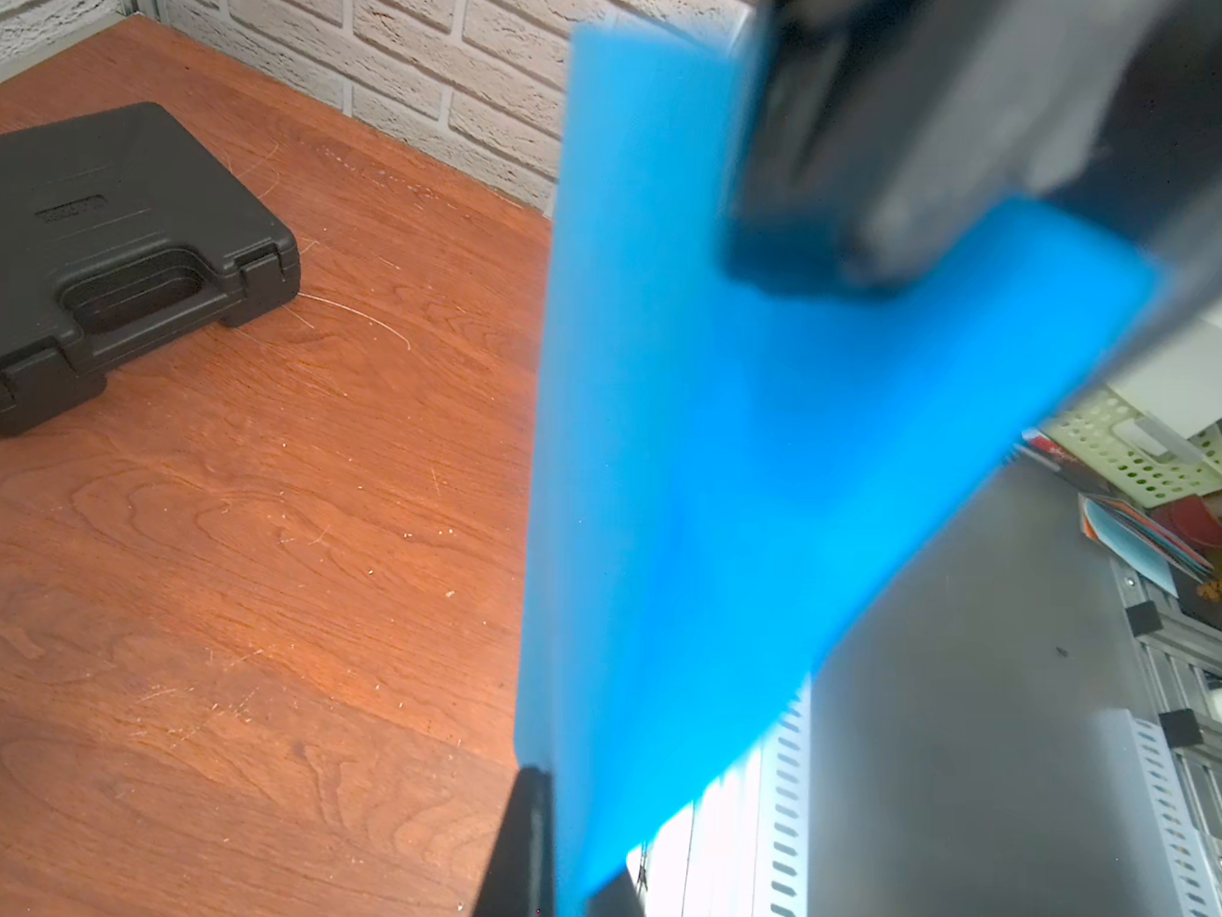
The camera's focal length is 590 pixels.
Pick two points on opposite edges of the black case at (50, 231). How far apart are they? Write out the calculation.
Real size ≈ 19.2 cm
Endpoints: (4, 134), (117, 368)
Apparent size = √((117 − 4)² + (368 − 134)²) = 260 px
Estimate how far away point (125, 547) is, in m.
0.374
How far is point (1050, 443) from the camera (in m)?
0.699
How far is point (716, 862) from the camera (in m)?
0.391
